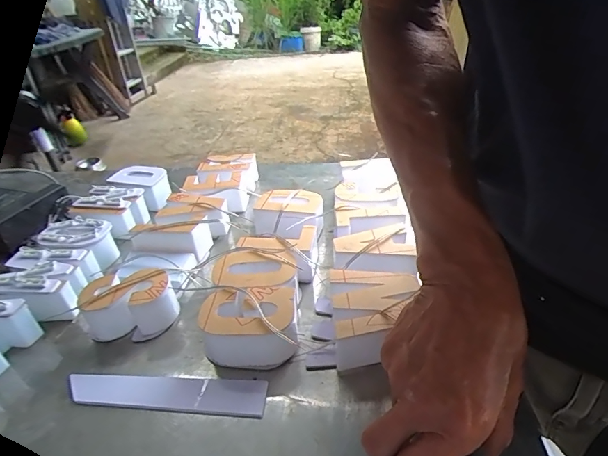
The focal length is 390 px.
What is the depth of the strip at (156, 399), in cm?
33.8
